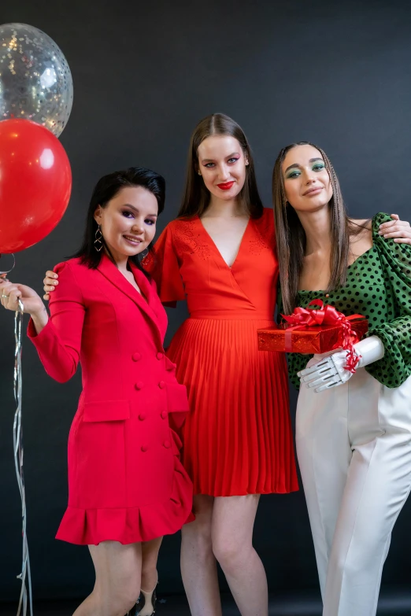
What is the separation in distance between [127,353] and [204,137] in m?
0.91

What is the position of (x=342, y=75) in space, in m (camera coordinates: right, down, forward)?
(0.64, -1.10, 3.22)

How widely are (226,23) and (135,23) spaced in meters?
0.43

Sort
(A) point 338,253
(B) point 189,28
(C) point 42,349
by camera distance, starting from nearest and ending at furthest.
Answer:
1. (C) point 42,349
2. (A) point 338,253
3. (B) point 189,28

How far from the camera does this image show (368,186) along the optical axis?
10.6 ft

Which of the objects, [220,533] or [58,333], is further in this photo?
[220,533]

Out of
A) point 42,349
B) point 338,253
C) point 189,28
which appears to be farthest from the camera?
point 189,28

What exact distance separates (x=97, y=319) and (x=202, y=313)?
536mm

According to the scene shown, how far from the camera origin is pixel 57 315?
6.79 ft

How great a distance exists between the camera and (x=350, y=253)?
239 centimetres

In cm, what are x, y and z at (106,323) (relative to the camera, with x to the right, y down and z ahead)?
(-31, 5, 216)

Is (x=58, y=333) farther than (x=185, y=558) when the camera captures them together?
No

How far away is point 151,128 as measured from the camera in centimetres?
326

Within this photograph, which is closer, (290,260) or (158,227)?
(290,260)

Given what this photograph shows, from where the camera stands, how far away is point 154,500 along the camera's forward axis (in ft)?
7.04

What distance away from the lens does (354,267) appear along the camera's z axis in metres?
2.35

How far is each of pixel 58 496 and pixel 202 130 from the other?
72.8 inches

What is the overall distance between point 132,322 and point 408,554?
1998 mm

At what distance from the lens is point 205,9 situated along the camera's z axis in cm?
324

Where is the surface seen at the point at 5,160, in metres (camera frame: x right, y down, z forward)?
(-0.53, -0.39, 1.81)

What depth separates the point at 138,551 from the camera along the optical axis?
2.17 metres

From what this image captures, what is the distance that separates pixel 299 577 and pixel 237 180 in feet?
6.43

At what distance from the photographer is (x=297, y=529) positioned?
3.31 metres
